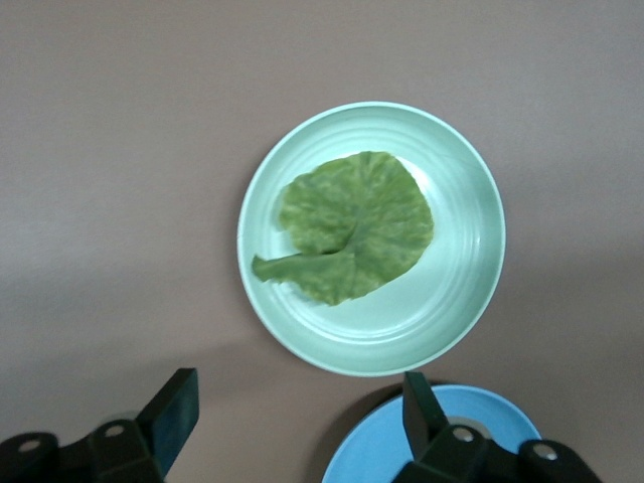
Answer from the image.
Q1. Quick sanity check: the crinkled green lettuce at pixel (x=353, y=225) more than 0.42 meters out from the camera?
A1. no

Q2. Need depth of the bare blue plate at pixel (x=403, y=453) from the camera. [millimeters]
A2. approx. 318 millimeters

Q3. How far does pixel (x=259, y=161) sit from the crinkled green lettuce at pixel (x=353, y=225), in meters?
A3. approx. 0.085 meters

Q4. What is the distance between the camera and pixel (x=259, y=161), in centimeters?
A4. approx. 29.0 centimeters

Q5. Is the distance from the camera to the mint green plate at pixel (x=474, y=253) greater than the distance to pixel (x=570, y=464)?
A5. yes

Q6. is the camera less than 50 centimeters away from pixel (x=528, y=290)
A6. yes

